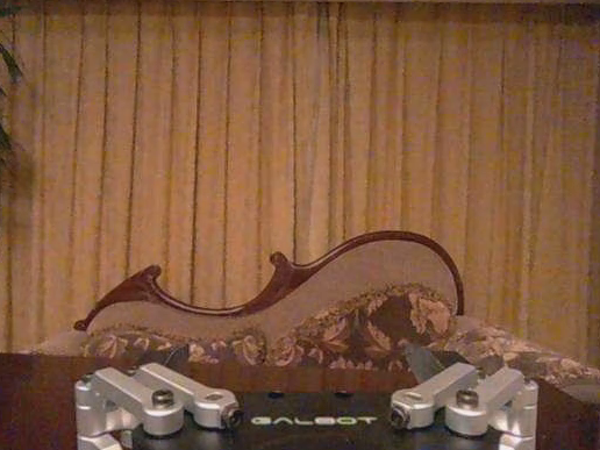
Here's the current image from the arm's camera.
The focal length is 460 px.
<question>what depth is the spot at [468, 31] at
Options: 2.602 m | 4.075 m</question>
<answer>2.602 m</answer>
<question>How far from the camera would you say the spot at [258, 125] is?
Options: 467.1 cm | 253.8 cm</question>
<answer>253.8 cm</answer>
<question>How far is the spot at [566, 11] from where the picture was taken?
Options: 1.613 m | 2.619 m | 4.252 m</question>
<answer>2.619 m</answer>
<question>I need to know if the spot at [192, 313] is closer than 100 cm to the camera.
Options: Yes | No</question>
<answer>No</answer>
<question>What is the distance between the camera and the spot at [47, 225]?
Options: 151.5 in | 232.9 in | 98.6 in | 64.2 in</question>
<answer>98.6 in</answer>
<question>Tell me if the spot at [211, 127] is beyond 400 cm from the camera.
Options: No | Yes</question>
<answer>No</answer>
